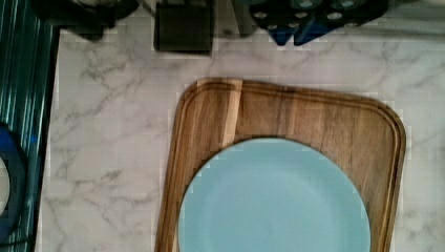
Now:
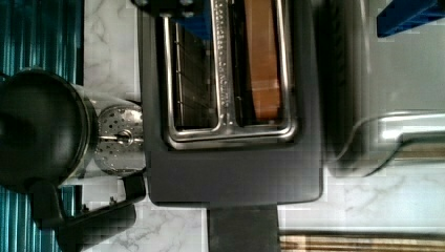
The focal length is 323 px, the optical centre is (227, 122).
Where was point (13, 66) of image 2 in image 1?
out of view
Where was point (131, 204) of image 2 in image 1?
[101, 23]
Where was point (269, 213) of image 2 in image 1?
[207, 17]
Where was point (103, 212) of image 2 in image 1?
[75, 7]
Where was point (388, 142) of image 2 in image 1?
out of view
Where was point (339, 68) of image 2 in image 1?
out of view
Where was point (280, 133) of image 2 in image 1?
out of view
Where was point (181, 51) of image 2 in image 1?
out of view
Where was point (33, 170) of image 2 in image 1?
out of view
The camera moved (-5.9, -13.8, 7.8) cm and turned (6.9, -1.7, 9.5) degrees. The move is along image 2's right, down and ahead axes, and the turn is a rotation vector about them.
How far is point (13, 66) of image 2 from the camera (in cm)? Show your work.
Match in image 1: out of view, so can't triangulate
Depth by eye ≈ 49.5 cm
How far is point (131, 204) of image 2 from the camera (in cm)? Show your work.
Match in image 1: (101, 23)
Lens distortion: small
Corrected for the turn = (101, 23) rotated by (-6.9, 1.7, -9.5) degrees = (104, 85)
Disparity in y = 85 - 204 = -119 px
Pixels from centre = 85 - 122 = -37 px
Depth = (focal length · move down - pixels from centre · move ahead) / disparity = (323 · (-13.8) - (-37) · 7.8) / (-119) = (-4457.4 - (-288.6)) / (-119) = -4168.8 / (-119) = 35.0 cm
